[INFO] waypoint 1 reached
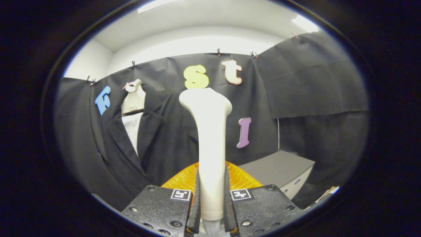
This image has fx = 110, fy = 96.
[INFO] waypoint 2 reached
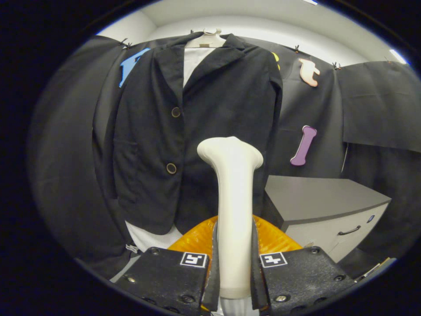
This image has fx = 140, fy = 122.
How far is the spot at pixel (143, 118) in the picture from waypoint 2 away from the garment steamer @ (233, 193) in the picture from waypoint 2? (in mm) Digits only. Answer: 248
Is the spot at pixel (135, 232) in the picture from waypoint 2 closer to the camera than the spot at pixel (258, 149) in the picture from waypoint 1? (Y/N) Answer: Y.
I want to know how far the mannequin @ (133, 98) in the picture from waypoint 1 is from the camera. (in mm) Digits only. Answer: 273
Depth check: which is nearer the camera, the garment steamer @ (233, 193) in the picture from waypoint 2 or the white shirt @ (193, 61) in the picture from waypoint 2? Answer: garment steamer
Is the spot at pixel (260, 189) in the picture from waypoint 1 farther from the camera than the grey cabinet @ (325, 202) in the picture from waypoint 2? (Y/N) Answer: N.
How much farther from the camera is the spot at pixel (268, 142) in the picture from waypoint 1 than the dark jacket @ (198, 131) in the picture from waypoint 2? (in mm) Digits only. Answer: 668
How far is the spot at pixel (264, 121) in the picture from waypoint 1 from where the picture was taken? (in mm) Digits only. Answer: 911
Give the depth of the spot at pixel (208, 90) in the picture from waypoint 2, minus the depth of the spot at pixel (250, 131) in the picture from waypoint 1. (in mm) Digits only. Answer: -645
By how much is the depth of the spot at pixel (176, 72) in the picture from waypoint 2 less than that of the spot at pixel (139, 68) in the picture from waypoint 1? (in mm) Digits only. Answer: 370
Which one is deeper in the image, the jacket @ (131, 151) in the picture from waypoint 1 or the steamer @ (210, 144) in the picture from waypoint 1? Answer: jacket
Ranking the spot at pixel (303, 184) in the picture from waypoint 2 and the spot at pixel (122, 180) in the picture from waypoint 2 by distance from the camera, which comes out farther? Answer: spot at pixel (303, 184) in the picture from waypoint 2
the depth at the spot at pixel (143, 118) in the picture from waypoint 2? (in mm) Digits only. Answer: 257
